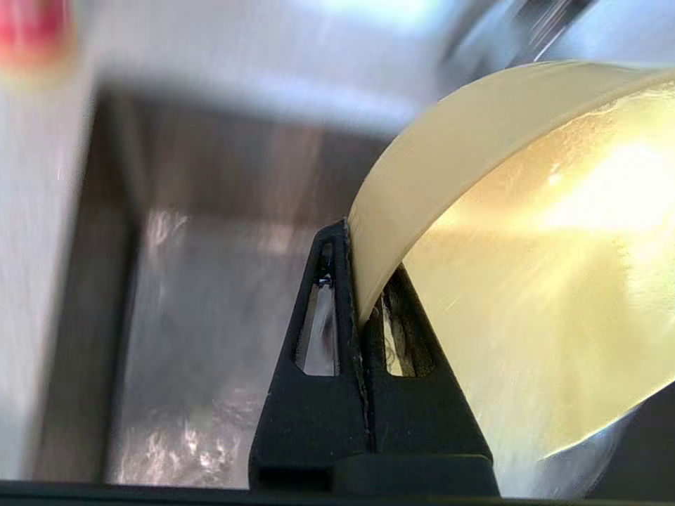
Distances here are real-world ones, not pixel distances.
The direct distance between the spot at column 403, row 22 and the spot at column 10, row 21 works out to 253 mm.
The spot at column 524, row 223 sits 164 mm from the camera.
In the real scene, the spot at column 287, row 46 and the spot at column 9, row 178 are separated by 183 mm, point to point.
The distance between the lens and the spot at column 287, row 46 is 297 mm.
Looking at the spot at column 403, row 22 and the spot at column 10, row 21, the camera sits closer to the spot at column 10, row 21.
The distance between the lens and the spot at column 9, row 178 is 222 mm.
